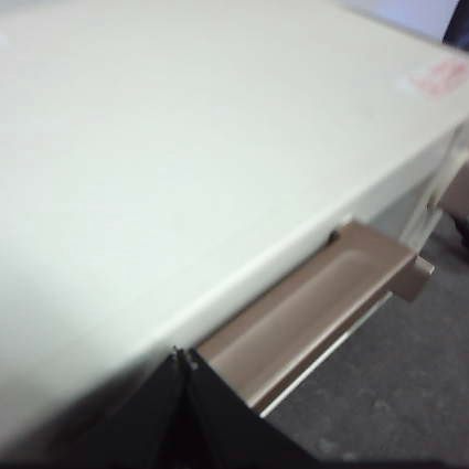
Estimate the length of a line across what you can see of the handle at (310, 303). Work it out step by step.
Real size ≈ 2.8 cm
Edge pixels: (288, 276), (341, 341)
Size in the image = √((341 - 288)² + (341 - 276)²) = 84 px
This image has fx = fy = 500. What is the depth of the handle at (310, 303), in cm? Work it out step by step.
Distance = focal length × real size / size in the image = 500 × 2.8 / 84 = 16.7 cm
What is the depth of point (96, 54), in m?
0.246
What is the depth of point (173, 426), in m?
0.103
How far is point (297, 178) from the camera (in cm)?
18.5
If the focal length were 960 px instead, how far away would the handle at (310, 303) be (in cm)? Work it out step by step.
Distance = focal length × real size / size in the image = 960 × 2.8 / 84 = 32.0 cm
